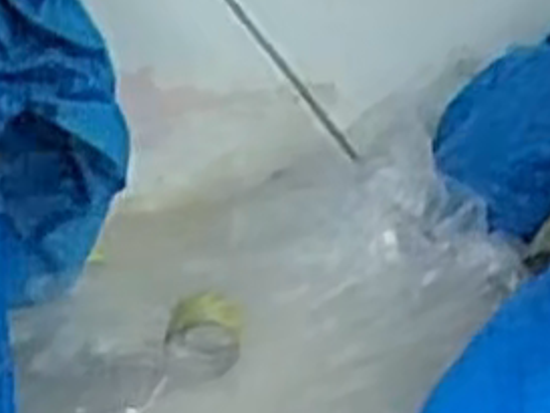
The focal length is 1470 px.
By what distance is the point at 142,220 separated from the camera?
6.538ft

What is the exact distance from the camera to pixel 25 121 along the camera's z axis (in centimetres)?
145.1

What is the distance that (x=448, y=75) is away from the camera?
2.094 metres

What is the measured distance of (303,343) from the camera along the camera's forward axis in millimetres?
1623

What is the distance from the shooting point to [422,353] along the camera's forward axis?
159.5cm

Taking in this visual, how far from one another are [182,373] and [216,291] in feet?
0.512

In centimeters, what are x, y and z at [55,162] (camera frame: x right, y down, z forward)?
(-23.0, -4.6, 153.7)

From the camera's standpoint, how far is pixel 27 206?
155.6 cm

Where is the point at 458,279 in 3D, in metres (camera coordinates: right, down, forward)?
(0.209, 0.083, 1.674)

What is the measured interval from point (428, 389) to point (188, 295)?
1.048ft

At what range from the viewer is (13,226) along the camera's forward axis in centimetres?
156.6

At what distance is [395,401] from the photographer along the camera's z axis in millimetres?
1539

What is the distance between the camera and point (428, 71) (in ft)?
6.755

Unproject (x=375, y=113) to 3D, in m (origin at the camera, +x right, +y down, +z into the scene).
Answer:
(0.139, -0.128, 2.028)
